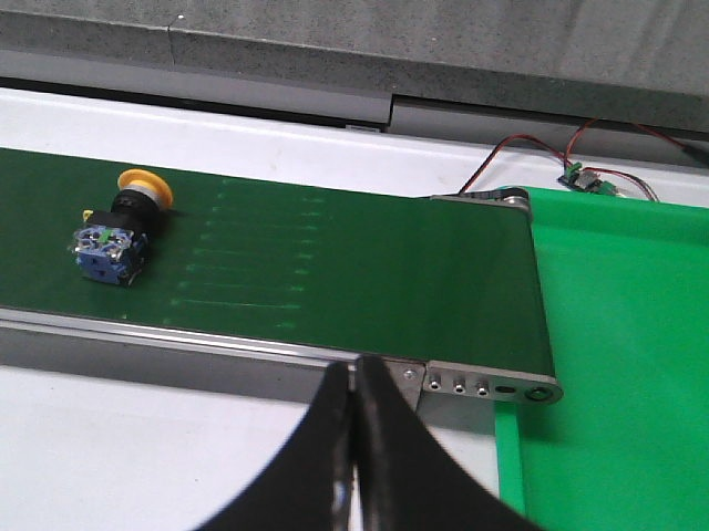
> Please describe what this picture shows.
The picture shows a conveyor-like device with a dark green surface carrying a small object with blue, black and yellow-orange parts, with a bright green area to the right, wires behind, and a dark gripper in the foreground.
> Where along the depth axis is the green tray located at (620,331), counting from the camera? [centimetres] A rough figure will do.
Depth: 43cm.
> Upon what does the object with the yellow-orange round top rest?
It rests on the dark green surface of the metal-edged device.
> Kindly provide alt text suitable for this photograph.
A dark gripper faces a metal-edged, conveyor-like device with a small multicoloured component on its green surface.
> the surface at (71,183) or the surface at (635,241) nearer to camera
The surface at (71,183) is closest.
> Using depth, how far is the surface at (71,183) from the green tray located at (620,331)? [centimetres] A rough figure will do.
Close to 44cm.
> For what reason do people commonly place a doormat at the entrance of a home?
A doormat allows people to wipe dirt and moisture from their shoes before entering.
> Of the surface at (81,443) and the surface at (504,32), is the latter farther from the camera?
Yep.
